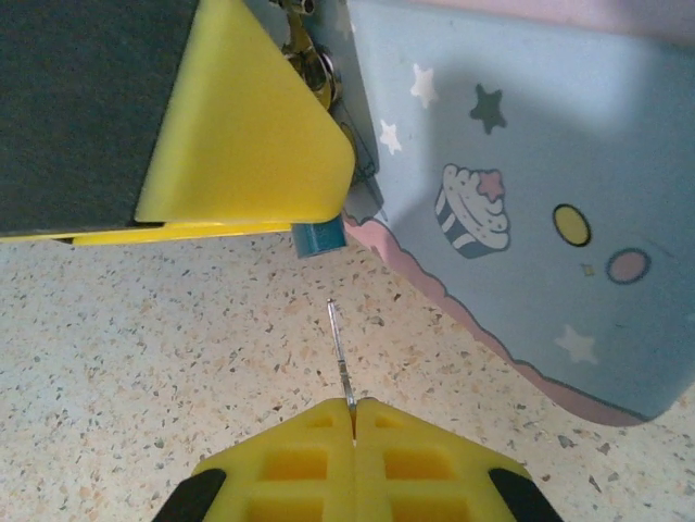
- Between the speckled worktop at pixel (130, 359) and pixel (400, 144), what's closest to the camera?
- Looking at the speckled worktop at pixel (130, 359) and pixel (400, 144), the camera sits closer to pixel (400, 144).
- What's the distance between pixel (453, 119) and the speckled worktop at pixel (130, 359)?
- The Euclidean distance from pixel (453, 119) to the speckled worktop at pixel (130, 359) measures 0.176 m.
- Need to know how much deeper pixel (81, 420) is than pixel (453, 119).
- The offset in depth of pixel (81, 420) relative to pixel (453, 119) is 0.110 m.
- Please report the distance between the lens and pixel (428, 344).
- From where the picture was taken, pixel (428, 344) is about 0.150 m away.
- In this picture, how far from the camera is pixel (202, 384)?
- The picture puts pixel (202, 384) at a depth of 0.168 m.
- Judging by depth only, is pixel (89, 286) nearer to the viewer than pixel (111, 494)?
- no
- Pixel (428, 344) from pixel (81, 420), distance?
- The straight-line distance between pixel (428, 344) and pixel (81, 420) is 0.147 m.
